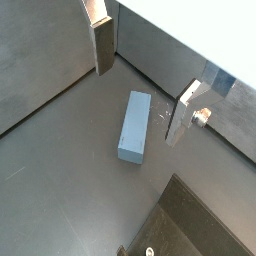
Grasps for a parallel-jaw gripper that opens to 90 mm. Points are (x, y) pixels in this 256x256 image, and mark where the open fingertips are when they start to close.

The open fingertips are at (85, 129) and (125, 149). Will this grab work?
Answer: No

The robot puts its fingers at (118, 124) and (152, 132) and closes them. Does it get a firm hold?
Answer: Yes

